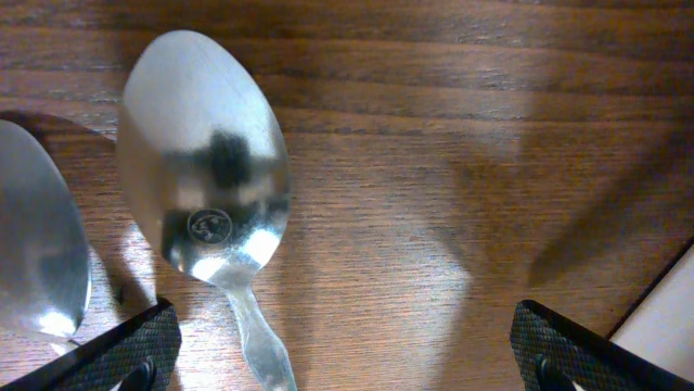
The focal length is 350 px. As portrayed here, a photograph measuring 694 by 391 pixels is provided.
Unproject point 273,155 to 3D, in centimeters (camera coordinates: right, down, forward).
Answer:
(-1.3, -0.7, 6.2)

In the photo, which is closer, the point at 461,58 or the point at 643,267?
the point at 461,58

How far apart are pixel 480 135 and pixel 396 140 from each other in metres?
0.018

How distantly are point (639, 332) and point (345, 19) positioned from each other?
126 millimetres

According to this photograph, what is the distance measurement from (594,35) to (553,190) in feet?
0.113

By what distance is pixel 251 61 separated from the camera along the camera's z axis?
60mm

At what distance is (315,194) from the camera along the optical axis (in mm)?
78

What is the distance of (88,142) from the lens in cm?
6.7

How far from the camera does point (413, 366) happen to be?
0.125 m

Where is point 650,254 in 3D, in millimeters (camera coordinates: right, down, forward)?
(85, 16, 98)

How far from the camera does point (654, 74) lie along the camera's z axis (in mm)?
67

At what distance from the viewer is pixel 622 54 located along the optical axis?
0.211 feet

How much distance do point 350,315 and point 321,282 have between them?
0.057ft

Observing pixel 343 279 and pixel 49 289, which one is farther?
pixel 343 279

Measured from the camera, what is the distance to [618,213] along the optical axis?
0.288 feet

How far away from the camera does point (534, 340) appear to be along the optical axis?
8.5 cm

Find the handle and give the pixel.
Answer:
[258,347]

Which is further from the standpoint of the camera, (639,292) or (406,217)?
(639,292)
